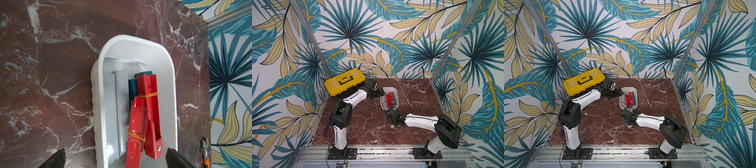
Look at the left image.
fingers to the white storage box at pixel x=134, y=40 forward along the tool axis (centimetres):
11.0
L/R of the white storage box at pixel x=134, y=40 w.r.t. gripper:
right
